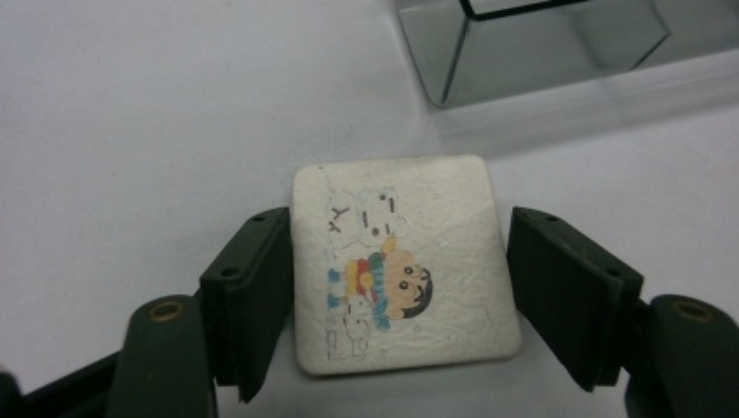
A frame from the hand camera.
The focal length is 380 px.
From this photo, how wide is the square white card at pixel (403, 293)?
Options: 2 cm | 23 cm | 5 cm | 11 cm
5 cm
